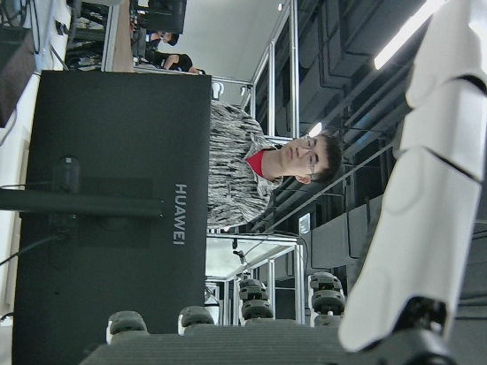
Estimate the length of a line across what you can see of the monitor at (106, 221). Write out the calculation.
True size: about 30.9 cm
Edges: (22, 219), (205, 225)
Size in the image = sqrt((205 - 22)^2 + (225 - 219)^2) = 183 px
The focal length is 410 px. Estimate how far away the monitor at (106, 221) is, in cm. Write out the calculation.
Distance from the camera = focal length * true size / size in the image = 410 * 30.9 / 183 = 69.2 cm
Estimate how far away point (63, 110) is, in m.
0.728
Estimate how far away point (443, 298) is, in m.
0.098
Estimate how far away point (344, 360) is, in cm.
10.2
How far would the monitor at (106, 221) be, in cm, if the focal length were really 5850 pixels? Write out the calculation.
Distance from the camera = focal length * true size / size in the image = 5850 * 30.9 / 183 = 987.8 cm
